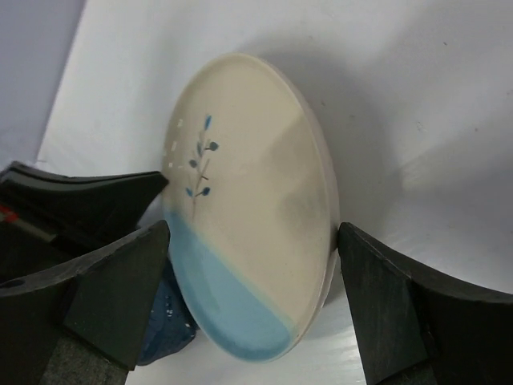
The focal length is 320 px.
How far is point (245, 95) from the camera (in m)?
0.208
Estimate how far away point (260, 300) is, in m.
0.213
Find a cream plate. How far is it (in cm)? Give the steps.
Position in the image: (252, 200)
Edge pixels: (242, 55), (260, 360)
Size in the image = sqrt((260 - 242)**2 + (360 - 55)**2) = 306 px
Real size ~ 19.9 cm
Depth = focal length * real size / size in the image = 320 * 19.9 / 306 = 20.8 cm
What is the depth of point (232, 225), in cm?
23.5
